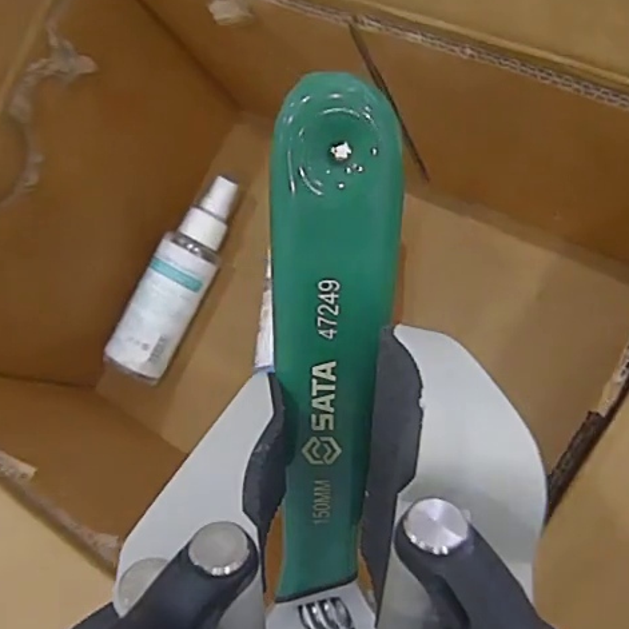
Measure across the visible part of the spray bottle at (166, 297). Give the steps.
True size ≈ 14.1 cm
Endpoints: (127, 373), (230, 178)
Size in pixels = √((230 - 127)² + (373 - 178)²) = 221 px
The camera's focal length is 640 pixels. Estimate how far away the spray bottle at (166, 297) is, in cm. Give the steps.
Distance from the camera = focal length × true size / size in pixels = 640 × 14.1 / 221 = 40.8 cm
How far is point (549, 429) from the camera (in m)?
0.344
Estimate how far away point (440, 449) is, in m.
0.099
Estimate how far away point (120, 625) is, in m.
0.078
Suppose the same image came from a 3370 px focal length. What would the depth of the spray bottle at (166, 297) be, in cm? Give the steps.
Distance from the camera = focal length × true size / size in pixels = 3370 × 14.1 / 221 = 215.0 cm
